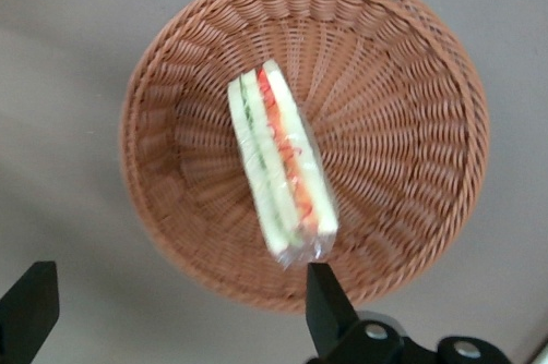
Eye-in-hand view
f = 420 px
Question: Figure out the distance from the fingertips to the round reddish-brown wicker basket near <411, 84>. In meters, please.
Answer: 0.279

